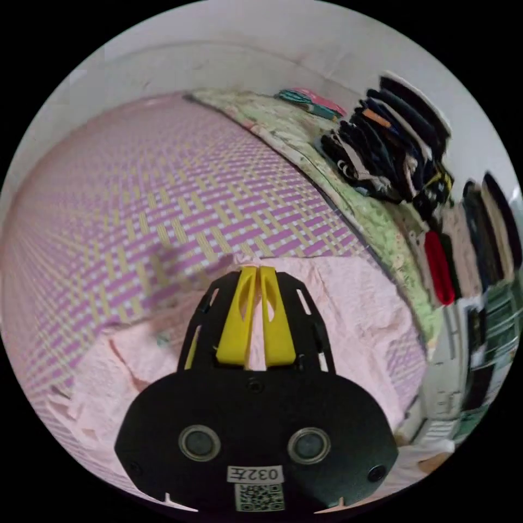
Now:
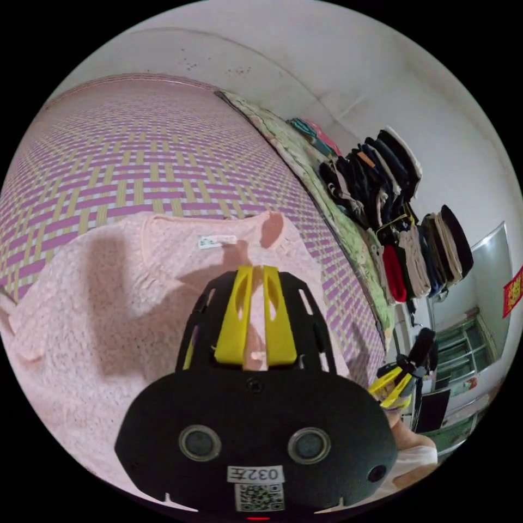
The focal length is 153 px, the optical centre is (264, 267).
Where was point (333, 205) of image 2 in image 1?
[349, 190]
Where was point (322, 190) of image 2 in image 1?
[331, 174]
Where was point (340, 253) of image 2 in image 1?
[369, 257]
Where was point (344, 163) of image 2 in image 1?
[349, 130]
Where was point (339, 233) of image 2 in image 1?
[364, 232]
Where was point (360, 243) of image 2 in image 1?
[394, 236]
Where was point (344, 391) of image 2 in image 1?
on the gripper
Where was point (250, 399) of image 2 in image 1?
on the gripper
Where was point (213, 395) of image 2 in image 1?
on the gripper
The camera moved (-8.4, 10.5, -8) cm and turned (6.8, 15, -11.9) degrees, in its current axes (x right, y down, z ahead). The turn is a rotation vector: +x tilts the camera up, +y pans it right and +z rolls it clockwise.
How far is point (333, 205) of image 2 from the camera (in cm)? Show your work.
In image 1: (349, 190)
Lens distortion: too large to triangulate
Estimated depth ≈ 47.7 cm
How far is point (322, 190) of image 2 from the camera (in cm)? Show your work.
In image 1: (331, 174)
Lens distortion: too large to triangulate
Estimated depth ≈ 47.5 cm
